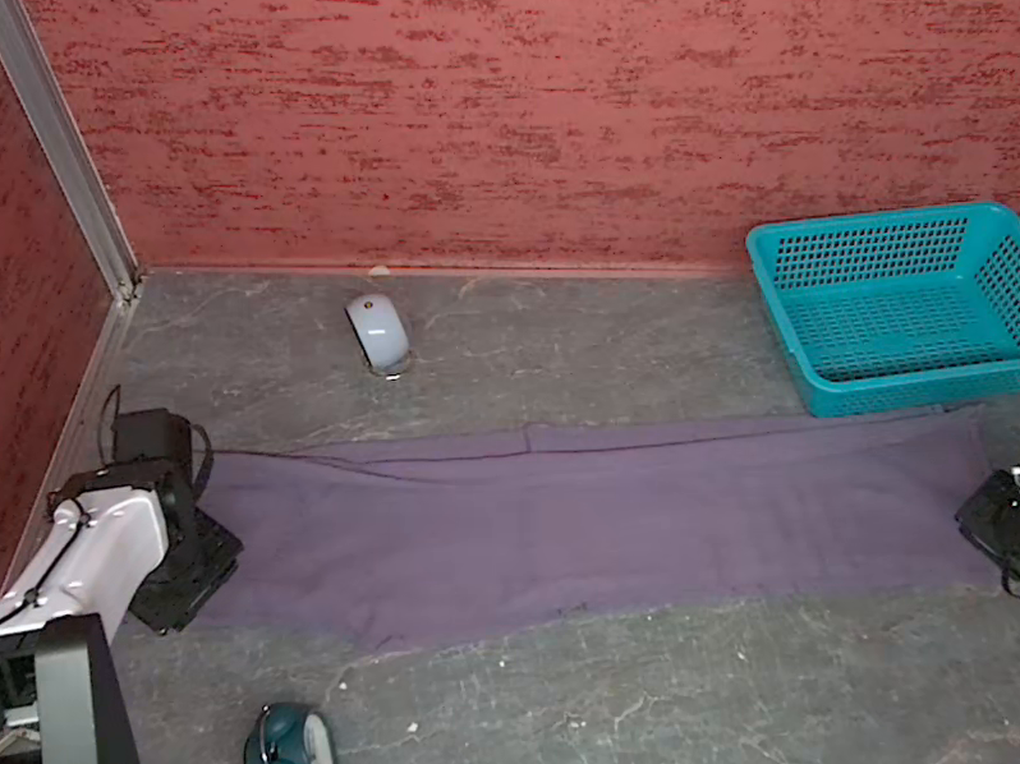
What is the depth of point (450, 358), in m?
1.153
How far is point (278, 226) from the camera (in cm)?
122.7
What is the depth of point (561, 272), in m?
1.252
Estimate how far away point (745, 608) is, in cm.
94.4
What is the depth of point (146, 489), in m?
0.642
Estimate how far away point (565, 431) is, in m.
1.083
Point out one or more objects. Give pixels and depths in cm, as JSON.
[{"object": "teal tape dispenser", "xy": [292, 755], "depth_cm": 76.8}, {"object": "white computer mouse", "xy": [373, 317], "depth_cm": 107.1}]
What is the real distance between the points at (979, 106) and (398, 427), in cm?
77.2
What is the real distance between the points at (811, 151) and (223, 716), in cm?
89.5
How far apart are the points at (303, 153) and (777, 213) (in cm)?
60.3
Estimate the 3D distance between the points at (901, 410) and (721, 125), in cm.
39.5
